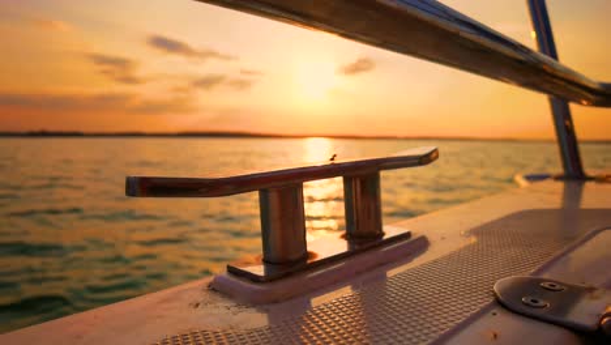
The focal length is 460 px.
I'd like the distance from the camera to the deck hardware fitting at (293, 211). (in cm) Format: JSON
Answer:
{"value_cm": 26.5}
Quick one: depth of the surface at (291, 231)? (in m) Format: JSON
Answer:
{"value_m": 0.270}
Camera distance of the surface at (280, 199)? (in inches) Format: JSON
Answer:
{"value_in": 10.2}
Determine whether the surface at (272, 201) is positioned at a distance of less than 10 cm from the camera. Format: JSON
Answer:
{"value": false}
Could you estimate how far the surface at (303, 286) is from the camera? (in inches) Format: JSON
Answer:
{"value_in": 9.9}
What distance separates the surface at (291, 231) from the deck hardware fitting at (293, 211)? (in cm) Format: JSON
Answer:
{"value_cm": 1.4}
